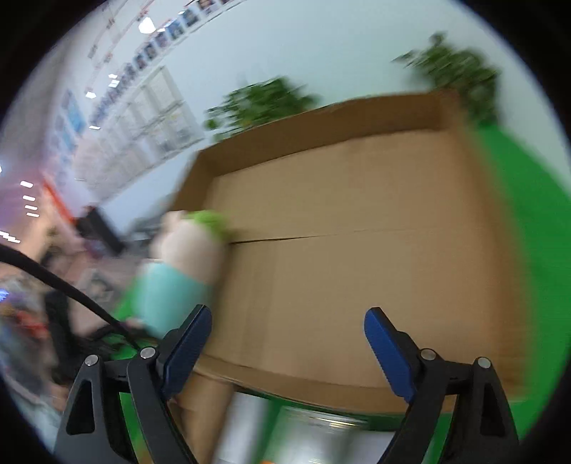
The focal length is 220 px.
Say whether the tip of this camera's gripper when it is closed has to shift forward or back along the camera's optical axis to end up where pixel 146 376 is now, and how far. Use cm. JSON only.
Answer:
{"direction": "back", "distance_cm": 7.3}

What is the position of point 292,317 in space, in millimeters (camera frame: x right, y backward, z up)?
(5, -224, -76)

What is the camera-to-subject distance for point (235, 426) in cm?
15.4

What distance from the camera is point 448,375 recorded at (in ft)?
0.18

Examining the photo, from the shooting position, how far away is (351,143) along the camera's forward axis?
288 mm

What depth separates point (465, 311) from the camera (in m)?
0.14

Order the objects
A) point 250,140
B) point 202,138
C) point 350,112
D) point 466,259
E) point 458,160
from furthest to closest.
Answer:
point 202,138
point 250,140
point 350,112
point 458,160
point 466,259

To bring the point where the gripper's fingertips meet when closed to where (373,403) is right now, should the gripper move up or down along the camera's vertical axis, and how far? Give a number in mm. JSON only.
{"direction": "down", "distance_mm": 83}

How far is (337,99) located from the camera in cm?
89.9

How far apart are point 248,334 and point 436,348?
0.20 metres

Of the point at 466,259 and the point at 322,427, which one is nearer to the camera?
the point at 322,427

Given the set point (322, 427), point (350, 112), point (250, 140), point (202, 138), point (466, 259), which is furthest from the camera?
point (202, 138)

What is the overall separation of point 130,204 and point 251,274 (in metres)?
2.80

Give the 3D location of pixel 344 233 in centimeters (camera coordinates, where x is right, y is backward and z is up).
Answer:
(6.4, -23.8, 1.4)

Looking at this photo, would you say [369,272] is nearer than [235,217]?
Yes

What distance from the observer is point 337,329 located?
7.79 inches

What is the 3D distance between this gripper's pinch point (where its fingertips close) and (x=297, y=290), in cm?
10.8

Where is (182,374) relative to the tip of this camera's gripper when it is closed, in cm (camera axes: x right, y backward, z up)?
(-4.6, 5.6, -1.8)

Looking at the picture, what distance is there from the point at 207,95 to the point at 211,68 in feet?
0.62

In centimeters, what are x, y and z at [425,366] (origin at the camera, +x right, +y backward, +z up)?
(5.4, -6.3, -4.7)

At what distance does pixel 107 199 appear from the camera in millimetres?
2340

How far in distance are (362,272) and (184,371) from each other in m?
0.18

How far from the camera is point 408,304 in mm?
175

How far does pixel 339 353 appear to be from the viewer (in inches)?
7.33

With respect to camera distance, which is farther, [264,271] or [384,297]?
[264,271]

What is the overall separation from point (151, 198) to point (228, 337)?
7.672 ft

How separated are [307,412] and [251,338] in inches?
4.35
